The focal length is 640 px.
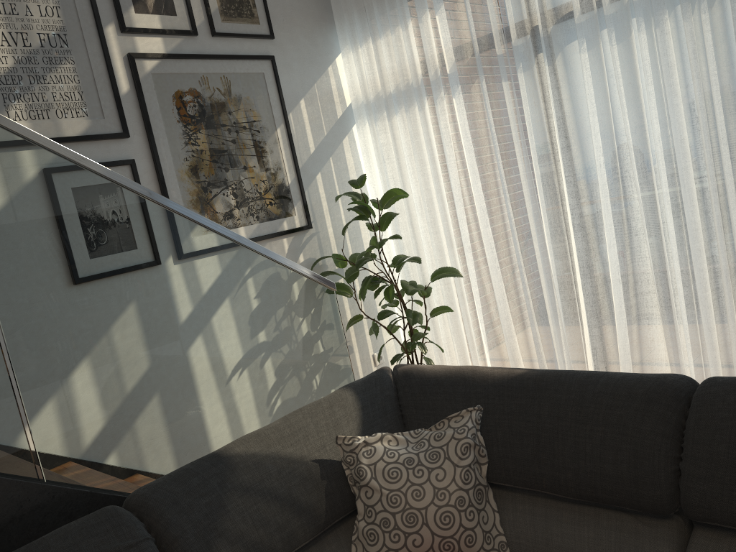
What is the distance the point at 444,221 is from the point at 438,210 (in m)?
0.13

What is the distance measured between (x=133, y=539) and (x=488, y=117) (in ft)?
8.58

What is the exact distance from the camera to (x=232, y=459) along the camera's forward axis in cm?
161

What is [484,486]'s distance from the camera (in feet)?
5.28

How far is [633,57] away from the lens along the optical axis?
9.07 ft

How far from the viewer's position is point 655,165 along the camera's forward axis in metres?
2.93

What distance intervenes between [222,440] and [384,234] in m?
2.27

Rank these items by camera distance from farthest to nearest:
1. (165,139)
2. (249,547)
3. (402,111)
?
(402,111) → (165,139) → (249,547)

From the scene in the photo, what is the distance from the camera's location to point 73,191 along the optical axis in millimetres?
1628

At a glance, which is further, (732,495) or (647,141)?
(647,141)

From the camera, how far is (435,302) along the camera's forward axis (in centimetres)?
379

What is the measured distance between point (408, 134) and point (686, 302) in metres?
1.72

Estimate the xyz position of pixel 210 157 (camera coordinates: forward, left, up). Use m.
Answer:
(3.24, 0.80, 0.60)

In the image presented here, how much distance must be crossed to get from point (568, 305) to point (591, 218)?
0.45 metres

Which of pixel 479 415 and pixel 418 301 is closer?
pixel 479 415

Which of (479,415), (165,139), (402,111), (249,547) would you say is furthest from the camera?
(402,111)

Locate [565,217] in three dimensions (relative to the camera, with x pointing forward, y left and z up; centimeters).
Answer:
(326, -101, 30)

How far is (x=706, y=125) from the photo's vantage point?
102 inches

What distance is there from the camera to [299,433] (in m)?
1.74

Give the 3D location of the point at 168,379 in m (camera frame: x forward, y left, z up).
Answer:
(1.78, 0.56, -0.29)

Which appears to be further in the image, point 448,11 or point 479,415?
point 448,11

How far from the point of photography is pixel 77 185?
1.63 metres

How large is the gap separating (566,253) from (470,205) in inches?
24.6
